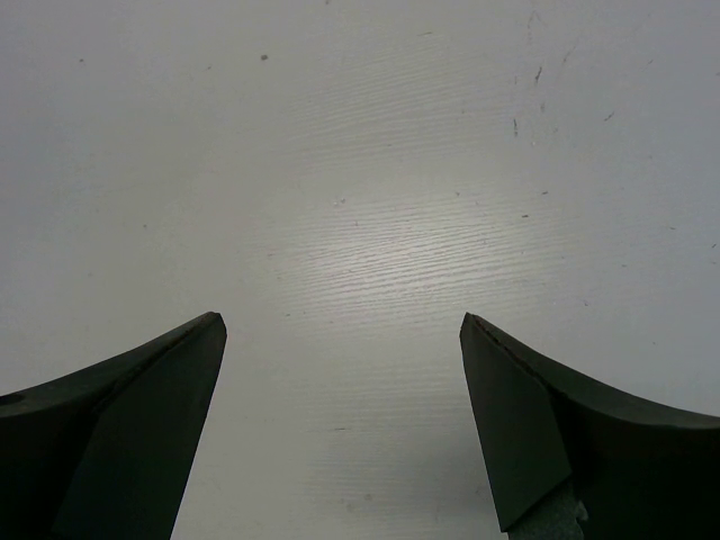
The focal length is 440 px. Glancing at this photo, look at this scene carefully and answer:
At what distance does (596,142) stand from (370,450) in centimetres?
27.8

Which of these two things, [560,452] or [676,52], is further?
[676,52]

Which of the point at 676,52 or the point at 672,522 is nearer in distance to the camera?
the point at 672,522

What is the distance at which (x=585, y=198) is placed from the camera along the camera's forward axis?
31.1cm

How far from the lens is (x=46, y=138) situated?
17.52 inches

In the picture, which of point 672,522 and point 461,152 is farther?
point 461,152

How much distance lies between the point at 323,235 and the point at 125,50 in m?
0.293

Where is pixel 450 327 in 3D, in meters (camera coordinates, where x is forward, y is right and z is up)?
(0.322, 0.066, -0.037)

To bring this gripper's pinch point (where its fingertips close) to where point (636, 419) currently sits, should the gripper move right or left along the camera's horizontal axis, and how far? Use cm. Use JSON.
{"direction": "right", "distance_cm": 4.8}

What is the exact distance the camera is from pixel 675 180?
299 millimetres

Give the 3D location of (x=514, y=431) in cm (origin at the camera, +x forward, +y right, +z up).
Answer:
(10.0, 3.5, -3.5)

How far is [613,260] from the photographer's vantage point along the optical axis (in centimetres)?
30.2

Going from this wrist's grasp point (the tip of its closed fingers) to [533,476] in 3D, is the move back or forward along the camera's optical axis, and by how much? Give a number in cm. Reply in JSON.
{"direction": "back", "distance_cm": 6.0}

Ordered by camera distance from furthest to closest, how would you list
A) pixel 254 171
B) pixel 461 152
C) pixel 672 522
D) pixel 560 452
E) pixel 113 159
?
pixel 113 159, pixel 254 171, pixel 461 152, pixel 560 452, pixel 672 522

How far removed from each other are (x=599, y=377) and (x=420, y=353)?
121 millimetres

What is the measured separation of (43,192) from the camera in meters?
0.436

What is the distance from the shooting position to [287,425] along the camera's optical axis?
0.343 metres

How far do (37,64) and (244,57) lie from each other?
0.246 m

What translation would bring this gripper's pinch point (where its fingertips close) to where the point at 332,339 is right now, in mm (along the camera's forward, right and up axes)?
(194, -15, -32)

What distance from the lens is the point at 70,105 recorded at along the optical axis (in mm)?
443

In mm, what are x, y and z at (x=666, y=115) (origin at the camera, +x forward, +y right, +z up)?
(306, 215, 113)

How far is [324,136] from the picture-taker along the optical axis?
36.9cm

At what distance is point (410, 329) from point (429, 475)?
0.105 m

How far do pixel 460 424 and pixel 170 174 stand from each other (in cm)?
32.8

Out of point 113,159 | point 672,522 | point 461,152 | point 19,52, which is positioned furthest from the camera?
point 19,52

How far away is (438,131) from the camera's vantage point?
1.133ft

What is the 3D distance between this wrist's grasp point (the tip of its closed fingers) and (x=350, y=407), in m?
0.201
